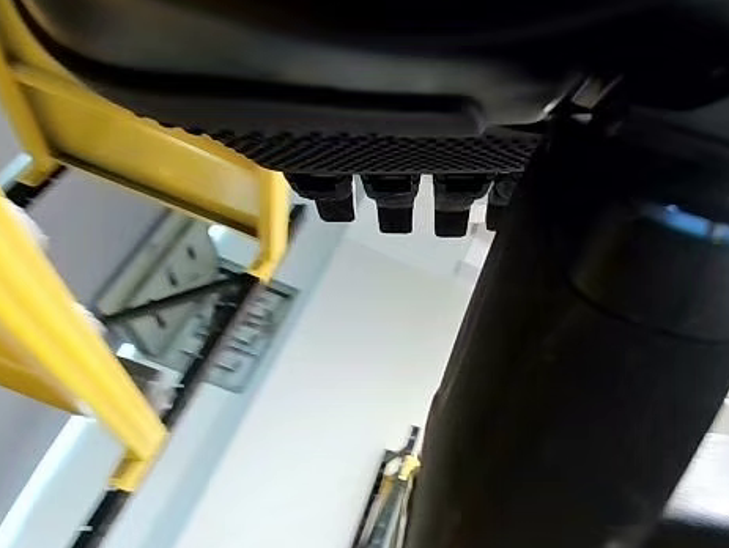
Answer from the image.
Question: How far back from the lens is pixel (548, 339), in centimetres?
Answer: 6.8 centimeters

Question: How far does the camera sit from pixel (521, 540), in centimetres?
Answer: 8.3 centimeters

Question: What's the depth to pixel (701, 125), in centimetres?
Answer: 5.5 centimeters

